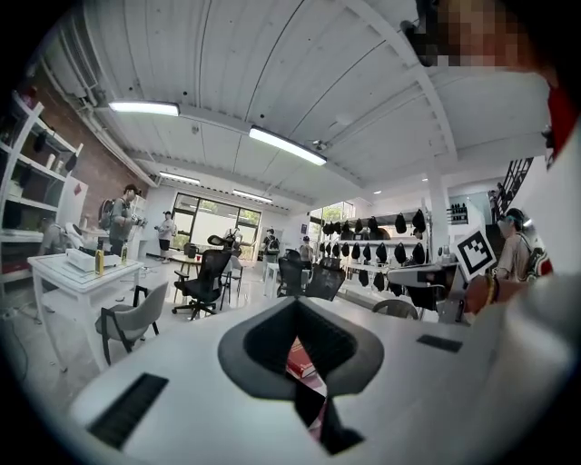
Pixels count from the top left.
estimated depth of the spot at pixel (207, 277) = 1.464 m.
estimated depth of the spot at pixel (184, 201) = 4.025 m.
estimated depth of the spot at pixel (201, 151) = 2.378 m.
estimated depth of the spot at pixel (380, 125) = 1.394 m.
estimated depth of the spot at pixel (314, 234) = 5.572 m.
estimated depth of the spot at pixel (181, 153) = 2.423 m.
